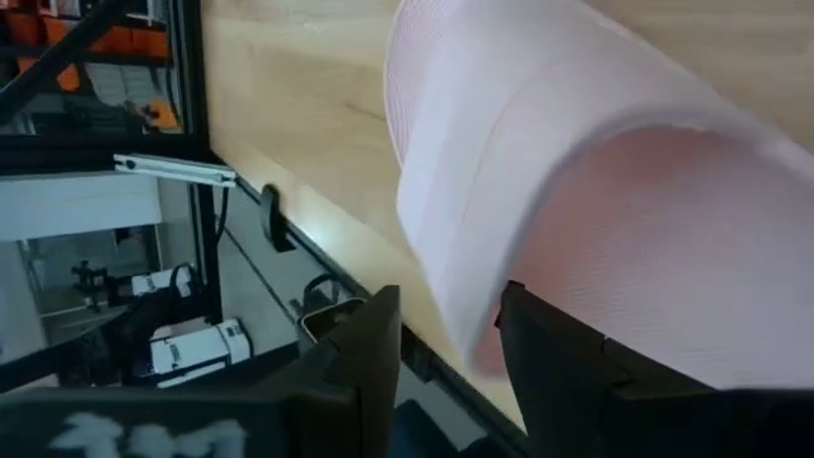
Relative to my fingers, the inner pink slide at (598, 186) is on my right.
The along-axis distance from the fingertips to the inner pink slide at (598, 186) works out to 2.7 centimetres.
On the wrist cam picture, the inner pink slide at (598, 186) is away from where the fingers aim, vertically, by 2.4 centimetres up.
